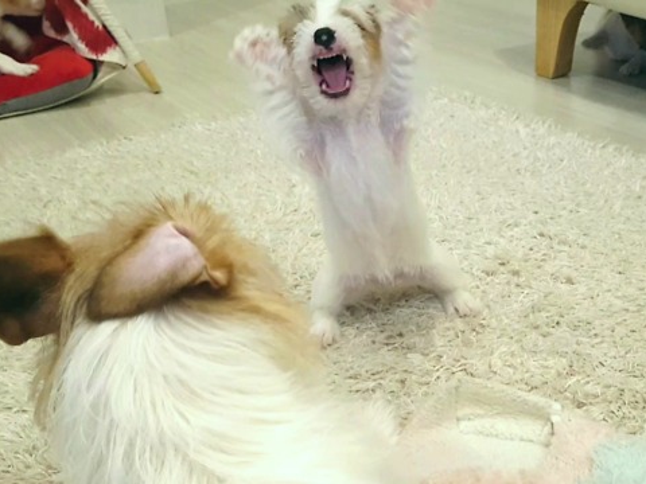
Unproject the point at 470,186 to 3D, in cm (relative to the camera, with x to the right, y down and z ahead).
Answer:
(32, -12, 198)

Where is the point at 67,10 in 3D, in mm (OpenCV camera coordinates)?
(-759, -692, 2748)

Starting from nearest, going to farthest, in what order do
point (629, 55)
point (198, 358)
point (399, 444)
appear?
point (198, 358)
point (399, 444)
point (629, 55)

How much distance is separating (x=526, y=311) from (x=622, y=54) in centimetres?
156

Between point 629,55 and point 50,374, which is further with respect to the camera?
point 629,55

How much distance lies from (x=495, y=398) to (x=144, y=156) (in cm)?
131

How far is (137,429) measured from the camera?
0.65m

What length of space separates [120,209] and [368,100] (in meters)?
0.61

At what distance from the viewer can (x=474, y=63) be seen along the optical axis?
287 centimetres

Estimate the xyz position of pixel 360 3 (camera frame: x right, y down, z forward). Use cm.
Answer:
(5, -35, 134)

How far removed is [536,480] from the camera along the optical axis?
1.13 m

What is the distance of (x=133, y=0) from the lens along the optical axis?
3.39 m

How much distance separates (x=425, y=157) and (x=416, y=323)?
2.43ft

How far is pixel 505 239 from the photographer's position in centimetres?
174

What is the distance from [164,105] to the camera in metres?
2.73

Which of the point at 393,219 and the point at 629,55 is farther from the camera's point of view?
the point at 629,55

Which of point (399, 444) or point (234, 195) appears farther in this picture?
point (234, 195)

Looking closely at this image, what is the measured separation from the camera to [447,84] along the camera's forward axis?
2.69 m

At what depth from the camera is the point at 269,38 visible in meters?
1.35

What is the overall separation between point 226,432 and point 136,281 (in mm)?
126

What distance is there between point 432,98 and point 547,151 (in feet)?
1.65

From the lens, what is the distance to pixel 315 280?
5.07 ft

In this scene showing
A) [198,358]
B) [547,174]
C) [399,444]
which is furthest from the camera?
[547,174]
